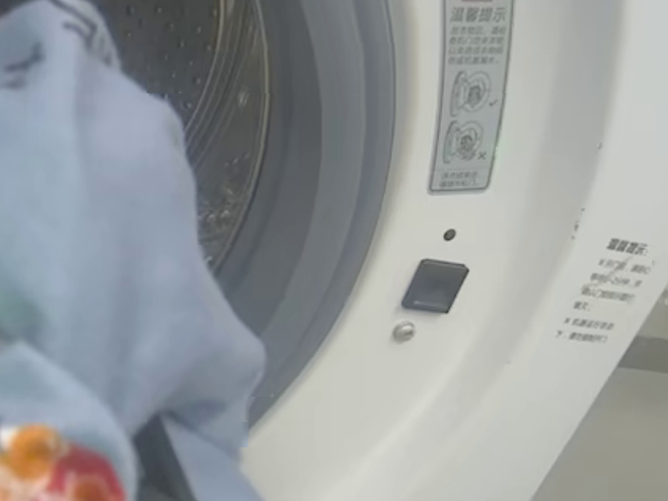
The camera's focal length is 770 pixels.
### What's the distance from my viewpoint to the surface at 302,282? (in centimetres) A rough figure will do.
30 cm

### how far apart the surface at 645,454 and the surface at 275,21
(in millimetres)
1215 mm

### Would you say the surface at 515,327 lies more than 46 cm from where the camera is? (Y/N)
N

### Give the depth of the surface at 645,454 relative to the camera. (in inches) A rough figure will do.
52 in

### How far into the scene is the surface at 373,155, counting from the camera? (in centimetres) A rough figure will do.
29 cm

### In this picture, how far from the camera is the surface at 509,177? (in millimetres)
320 mm

